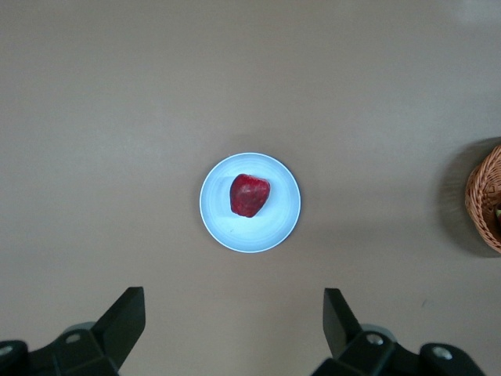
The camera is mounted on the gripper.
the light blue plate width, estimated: 19.9 cm
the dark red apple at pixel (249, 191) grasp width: 6.8 cm
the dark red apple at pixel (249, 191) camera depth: 55.0 cm
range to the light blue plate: 62.0 cm
